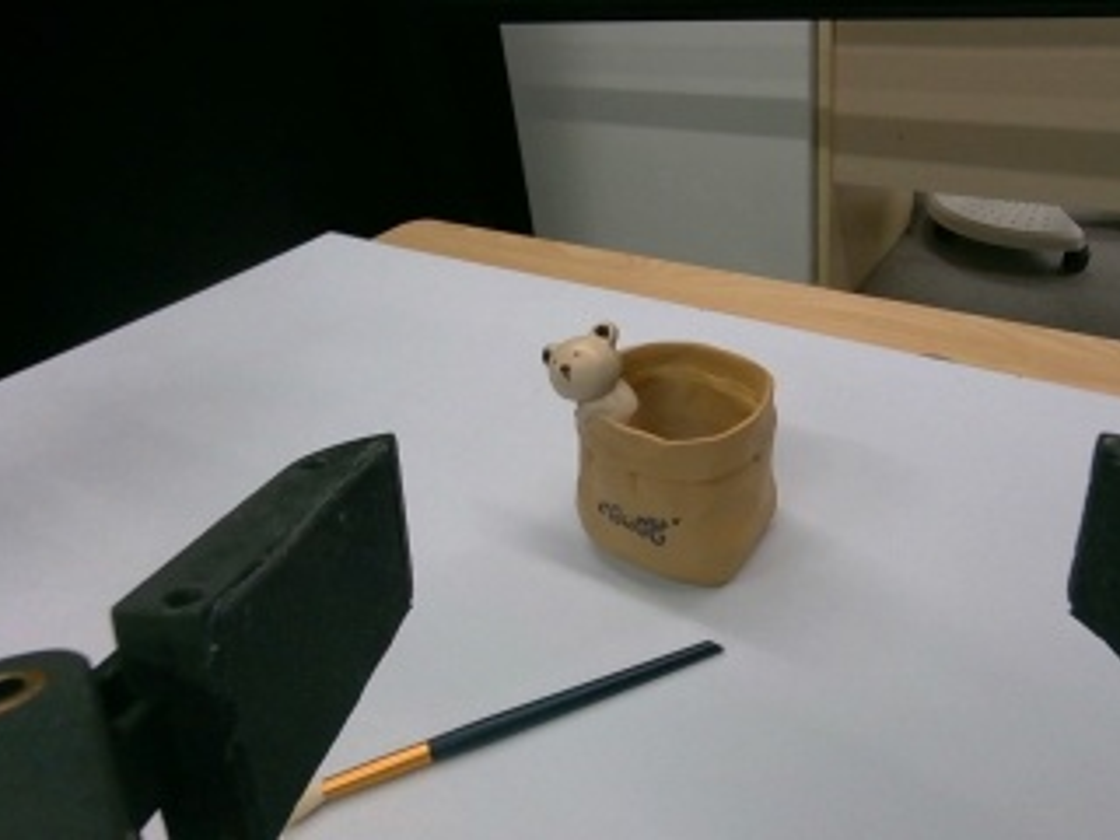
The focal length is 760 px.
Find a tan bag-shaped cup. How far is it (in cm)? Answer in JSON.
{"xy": [673, 467], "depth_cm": 27.3}
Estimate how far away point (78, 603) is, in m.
0.34
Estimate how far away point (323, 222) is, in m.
1.43
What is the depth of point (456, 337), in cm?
51.0
